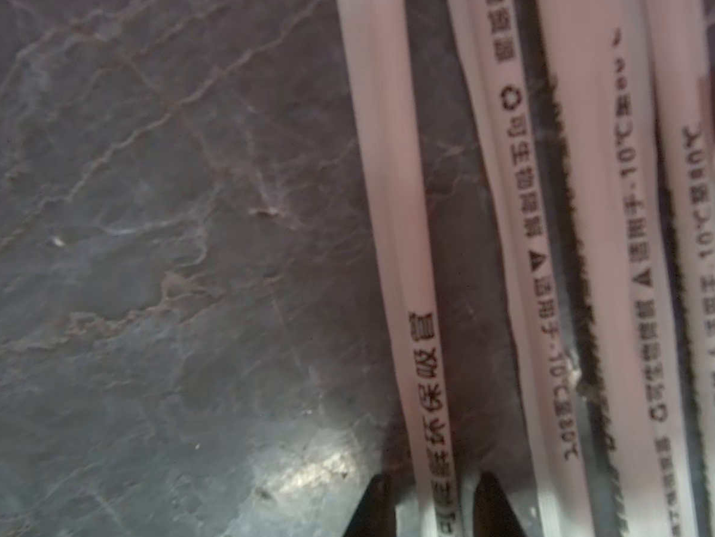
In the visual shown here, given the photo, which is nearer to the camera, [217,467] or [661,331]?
[661,331]

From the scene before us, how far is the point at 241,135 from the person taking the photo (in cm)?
8.8

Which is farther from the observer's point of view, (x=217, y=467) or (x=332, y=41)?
(x=217, y=467)

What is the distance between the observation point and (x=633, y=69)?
0.070 meters

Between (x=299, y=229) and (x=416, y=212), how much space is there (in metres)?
0.025

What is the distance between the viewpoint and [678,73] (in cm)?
6.8

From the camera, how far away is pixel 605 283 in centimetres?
7.8

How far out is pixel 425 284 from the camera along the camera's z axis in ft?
0.284

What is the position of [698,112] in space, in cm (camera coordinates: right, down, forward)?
(6.7, -2.9, 6.9)

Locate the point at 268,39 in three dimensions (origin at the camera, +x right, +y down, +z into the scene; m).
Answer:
(-0.016, -0.042, 0.083)

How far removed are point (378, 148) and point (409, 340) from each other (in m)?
0.039

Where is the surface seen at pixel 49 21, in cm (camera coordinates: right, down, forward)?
(-5.8, -4.5, 9.1)

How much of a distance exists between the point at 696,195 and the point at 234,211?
0.097 m

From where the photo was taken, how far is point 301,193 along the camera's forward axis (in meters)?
0.088

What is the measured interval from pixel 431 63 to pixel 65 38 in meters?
0.072

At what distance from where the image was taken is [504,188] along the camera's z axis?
0.262ft

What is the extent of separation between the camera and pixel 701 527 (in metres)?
0.087

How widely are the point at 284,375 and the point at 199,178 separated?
0.144 feet

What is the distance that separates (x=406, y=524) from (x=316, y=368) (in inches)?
1.78

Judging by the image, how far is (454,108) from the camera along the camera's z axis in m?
0.079

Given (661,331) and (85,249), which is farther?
(85,249)
